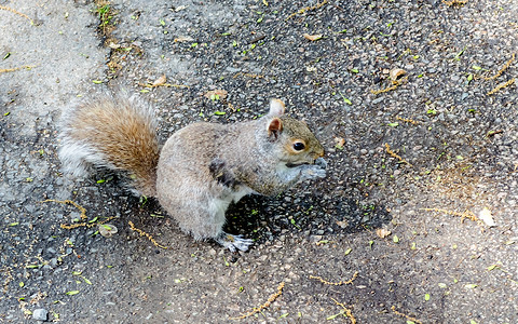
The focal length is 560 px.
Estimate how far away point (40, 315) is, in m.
2.21
